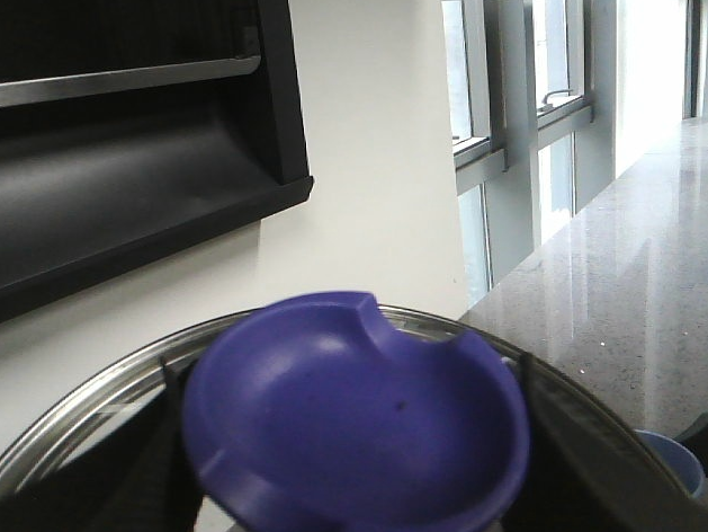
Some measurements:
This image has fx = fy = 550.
Q: What depth does the camera see the spot at pixel (366, 144) at? Reply in plain English.
A: The camera sees the spot at pixel (366, 144) at a depth of 25.4 inches.
Q: Distance of the spot at pixel (37, 136) from camera < 7 inches? True or false?
A: false
Q: Need depth of the spot at pixel (553, 247) from the camera. Reply in plain English.
A: The range from the camera to the spot at pixel (553, 247) is 44.3 inches.
Q: Of the spot at pixel (432, 459) and the spot at pixel (438, 99), which has the smaller depth? Reply in plain English.
A: In this photo, of the spot at pixel (432, 459) and the spot at pixel (438, 99), the one closer to the camera is the spot at pixel (432, 459).
Q: Is the spot at pixel (688, 507) at less than 6.4 inches from the camera? True or false?
A: true
Q: Could you work out the distance between the spot at pixel (553, 247) and the spot at pixel (37, 136)? Reply in plain English.
A: The real-world distance between the spot at pixel (553, 247) and the spot at pixel (37, 136) is approximately 38.5 inches.
Q: What's the z-distance of the spot at pixel (409, 171) from the camera? Reply in plain English.
A: The camera is separated from the spot at pixel (409, 171) by 28.6 inches.
Q: The spot at pixel (688, 507) and the spot at pixel (366, 144): distance? Reply in plain English.
A: Going straight from the spot at pixel (688, 507) to the spot at pixel (366, 144) covers 23.7 inches.
